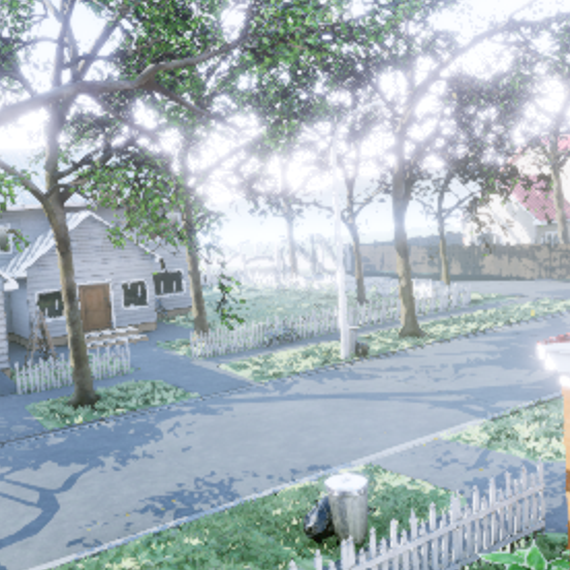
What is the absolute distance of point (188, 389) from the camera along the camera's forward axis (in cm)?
2087

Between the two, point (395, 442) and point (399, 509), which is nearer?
point (399, 509)

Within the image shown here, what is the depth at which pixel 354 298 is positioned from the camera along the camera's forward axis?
37.8 meters

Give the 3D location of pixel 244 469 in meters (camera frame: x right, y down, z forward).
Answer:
(-0.94, 3.92, 14.24)

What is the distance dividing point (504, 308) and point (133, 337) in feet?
58.2

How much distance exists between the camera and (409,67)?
26507 millimetres

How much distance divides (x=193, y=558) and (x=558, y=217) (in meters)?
40.1

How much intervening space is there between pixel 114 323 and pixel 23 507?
17.6 meters

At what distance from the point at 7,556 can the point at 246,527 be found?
4.06m

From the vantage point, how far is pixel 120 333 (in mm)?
29020

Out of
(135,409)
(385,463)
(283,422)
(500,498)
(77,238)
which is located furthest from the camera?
(77,238)

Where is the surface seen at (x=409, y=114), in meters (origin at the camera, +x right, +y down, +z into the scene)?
(4.64, -6.61, 25.94)

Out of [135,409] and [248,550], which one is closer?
[248,550]

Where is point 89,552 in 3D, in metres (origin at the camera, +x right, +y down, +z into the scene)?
(-3.28, 4.41, 10.80)

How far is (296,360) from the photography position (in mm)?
23990

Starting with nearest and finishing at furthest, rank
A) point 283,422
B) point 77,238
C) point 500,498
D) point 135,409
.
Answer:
point 500,498 < point 283,422 < point 135,409 < point 77,238

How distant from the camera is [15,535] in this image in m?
11.5

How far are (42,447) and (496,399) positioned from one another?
11967 mm

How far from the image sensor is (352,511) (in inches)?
417

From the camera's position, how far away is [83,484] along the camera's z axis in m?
13.7

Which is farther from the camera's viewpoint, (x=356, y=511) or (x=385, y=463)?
(x=385, y=463)

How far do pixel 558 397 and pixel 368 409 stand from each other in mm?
5030

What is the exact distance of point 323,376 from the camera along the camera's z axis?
2188 centimetres
